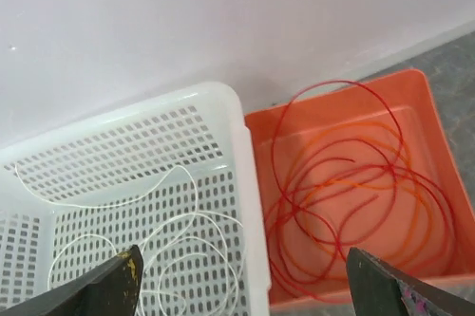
> What sign is the orange tray near x=404, y=89's horizontal offset from centre if rightward counts as positive, positive or negative?
positive
> Suppose the basket near x=10, y=224 and a cup placed at the exact middle of the image trade positions. Which way does the basket near x=10, y=224 travel, left or right?
right
